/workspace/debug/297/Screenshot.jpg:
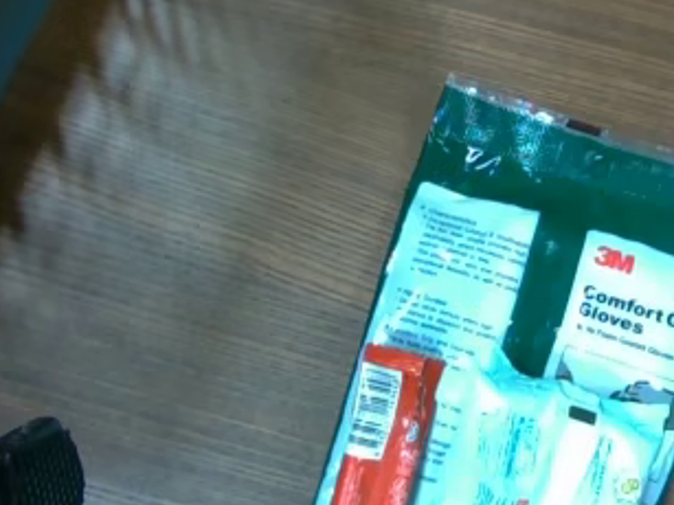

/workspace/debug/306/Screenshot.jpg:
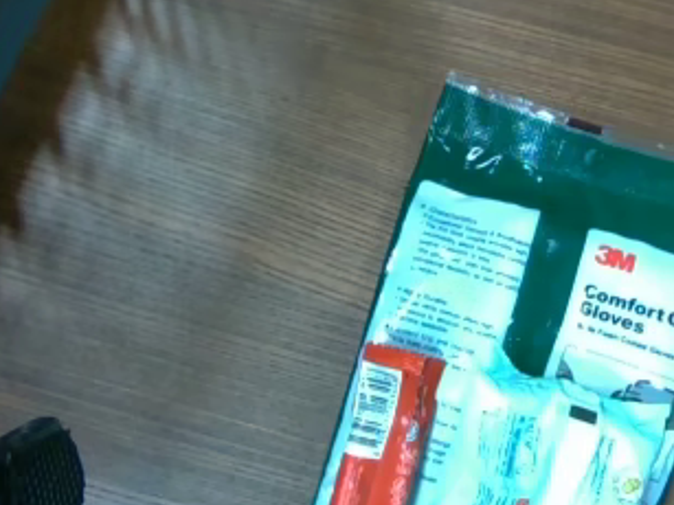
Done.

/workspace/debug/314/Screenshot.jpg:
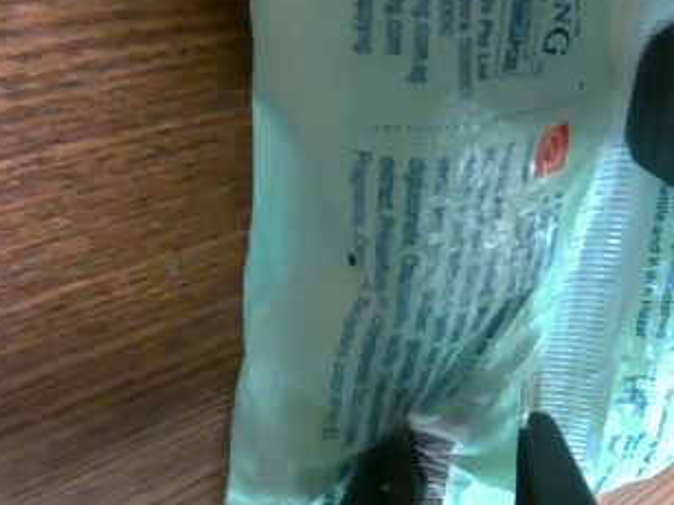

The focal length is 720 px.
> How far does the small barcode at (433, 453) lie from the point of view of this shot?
Approximately 9.3cm.
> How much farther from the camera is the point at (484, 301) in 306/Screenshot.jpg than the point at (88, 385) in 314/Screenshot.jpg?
18.6cm.
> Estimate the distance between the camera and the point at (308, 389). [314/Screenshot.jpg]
Approximately 8.4cm.
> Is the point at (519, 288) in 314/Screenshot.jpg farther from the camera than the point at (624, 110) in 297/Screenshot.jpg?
No.
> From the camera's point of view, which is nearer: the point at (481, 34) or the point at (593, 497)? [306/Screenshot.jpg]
The point at (593, 497).
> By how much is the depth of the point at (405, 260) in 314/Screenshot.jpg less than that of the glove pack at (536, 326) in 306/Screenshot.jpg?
19.4cm.
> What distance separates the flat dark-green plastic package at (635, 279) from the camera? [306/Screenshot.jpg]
Approximately 26.5cm.
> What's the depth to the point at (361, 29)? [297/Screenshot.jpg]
Approximately 31.4cm.
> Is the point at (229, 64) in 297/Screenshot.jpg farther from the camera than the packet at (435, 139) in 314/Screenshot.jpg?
Yes.
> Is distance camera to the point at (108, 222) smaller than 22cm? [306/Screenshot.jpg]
No.
